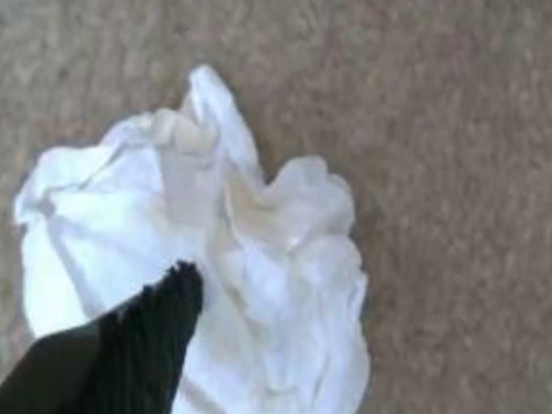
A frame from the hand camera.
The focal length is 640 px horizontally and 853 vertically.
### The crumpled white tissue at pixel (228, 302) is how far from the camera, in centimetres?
The depth is 14 centimetres.

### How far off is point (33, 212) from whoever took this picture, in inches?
Somewhere near 6 inches.

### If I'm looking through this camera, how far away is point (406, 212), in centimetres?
Around 15 centimetres.

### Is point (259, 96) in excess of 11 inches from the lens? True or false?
false

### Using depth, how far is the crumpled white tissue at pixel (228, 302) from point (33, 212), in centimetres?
I get 5 centimetres.

